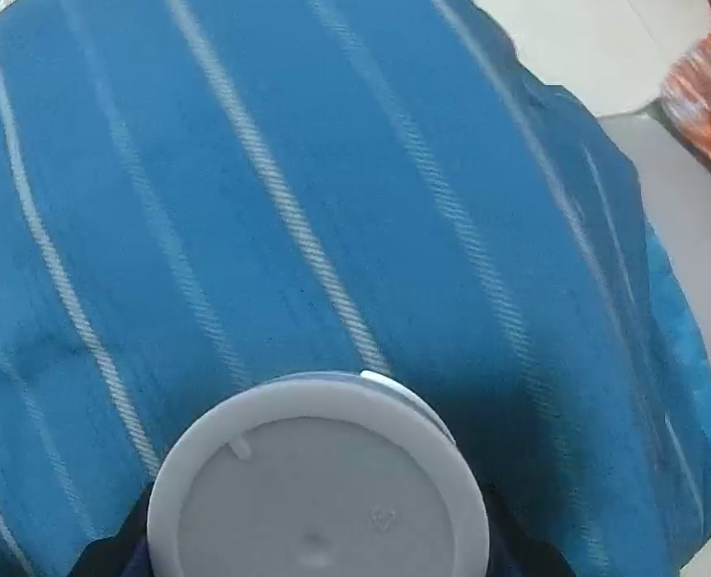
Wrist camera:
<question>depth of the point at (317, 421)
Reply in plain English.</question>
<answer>The point at (317, 421) lies at roughly 7.9 cm from the camera.</answer>
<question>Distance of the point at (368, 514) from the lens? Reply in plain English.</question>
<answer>From the viewpoint of this photo, the point at (368, 514) is 7.7 cm away.</answer>
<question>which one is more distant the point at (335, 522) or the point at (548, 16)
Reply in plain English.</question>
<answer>Between the point at (335, 522) and the point at (548, 16), the object deeper in the scene is the point at (548, 16).</answer>
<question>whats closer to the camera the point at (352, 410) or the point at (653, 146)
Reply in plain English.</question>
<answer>In this photo, of the point at (352, 410) and the point at (653, 146), the one closer to the camera is the point at (352, 410).</answer>
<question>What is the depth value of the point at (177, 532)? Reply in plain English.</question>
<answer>Relative to the camera, the point at (177, 532) sits at a depth of 7.5 cm.</answer>
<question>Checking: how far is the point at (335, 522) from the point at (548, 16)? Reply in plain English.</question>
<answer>In the real scene, the point at (335, 522) and the point at (548, 16) are separated by 51.8 cm, point to point.</answer>
